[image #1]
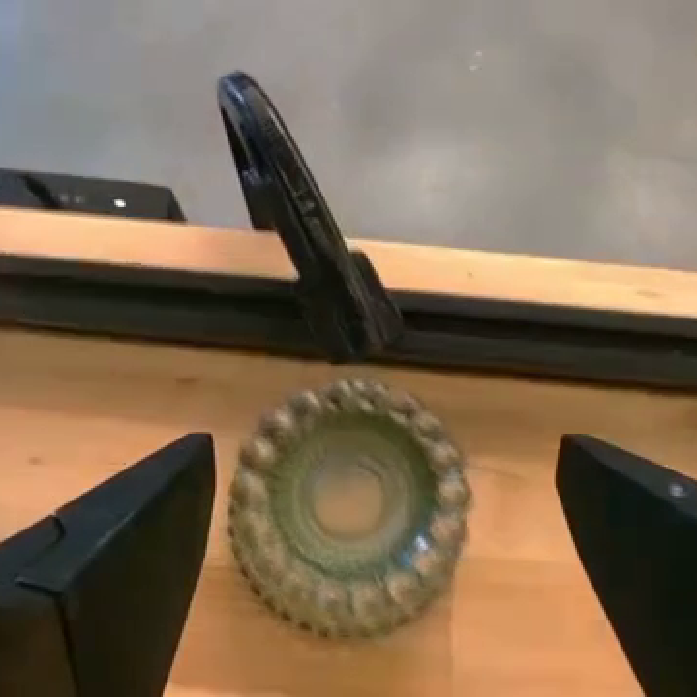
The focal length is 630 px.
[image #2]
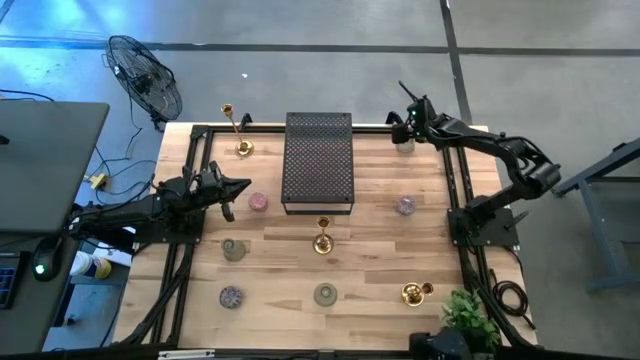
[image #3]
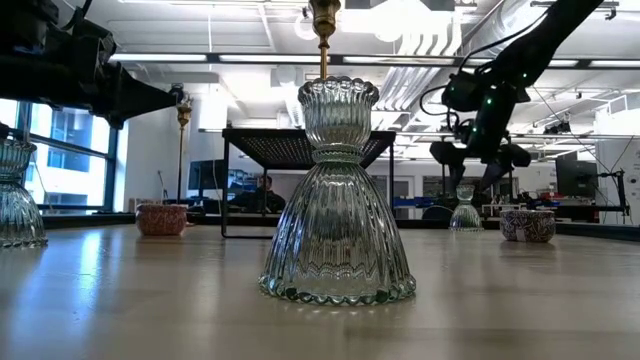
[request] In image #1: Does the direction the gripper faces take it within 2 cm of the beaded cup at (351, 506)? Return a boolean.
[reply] False
